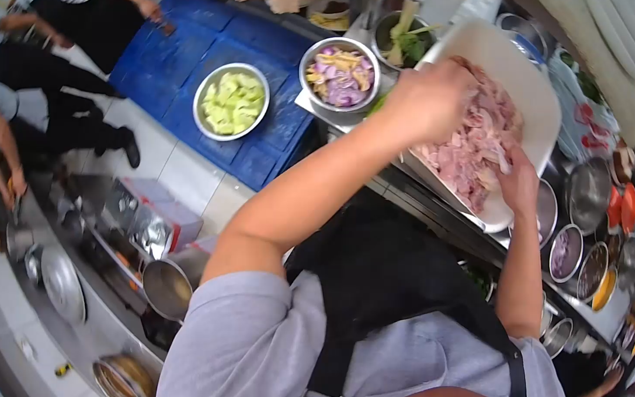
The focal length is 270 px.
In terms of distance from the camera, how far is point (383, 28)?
53.6 centimetres

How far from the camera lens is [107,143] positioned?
1616mm

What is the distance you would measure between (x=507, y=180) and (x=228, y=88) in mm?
881

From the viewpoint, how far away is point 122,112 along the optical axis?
161.9 centimetres

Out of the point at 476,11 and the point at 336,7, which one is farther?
the point at 336,7

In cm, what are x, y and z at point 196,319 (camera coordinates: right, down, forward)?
(-11.0, 11.1, 20.8)

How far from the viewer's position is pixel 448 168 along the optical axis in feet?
1.67

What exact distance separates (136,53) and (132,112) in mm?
880

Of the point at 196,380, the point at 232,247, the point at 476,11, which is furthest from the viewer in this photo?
the point at 476,11

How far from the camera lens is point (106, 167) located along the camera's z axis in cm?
162.2

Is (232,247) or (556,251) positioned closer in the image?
(232,247)

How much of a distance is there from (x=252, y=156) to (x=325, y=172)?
69.0 centimetres

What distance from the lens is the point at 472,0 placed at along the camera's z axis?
0.55 meters

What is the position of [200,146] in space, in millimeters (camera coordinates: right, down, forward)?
(-462, -200, 968)

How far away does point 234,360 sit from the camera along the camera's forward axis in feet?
0.55

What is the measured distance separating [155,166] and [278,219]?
5.722 ft

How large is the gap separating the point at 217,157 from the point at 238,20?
0.60 meters

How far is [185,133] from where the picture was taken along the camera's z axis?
982 mm

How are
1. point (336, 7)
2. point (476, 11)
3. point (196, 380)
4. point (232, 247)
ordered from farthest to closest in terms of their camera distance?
point (336, 7) → point (476, 11) → point (232, 247) → point (196, 380)

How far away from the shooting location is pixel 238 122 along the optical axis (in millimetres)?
853

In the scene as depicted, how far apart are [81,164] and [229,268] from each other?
242.7cm

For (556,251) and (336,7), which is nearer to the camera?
(556,251)

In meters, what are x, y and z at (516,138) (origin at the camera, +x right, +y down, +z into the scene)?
(0.490, -0.140, 0.509)
